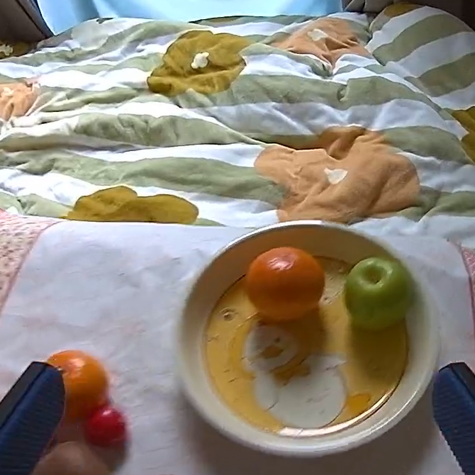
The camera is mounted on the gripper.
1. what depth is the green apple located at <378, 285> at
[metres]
0.302
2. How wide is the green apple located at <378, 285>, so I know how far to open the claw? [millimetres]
50
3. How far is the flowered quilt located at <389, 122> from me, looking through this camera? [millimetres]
751
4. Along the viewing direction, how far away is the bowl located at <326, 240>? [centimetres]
37.3
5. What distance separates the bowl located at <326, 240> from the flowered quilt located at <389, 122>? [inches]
18.9
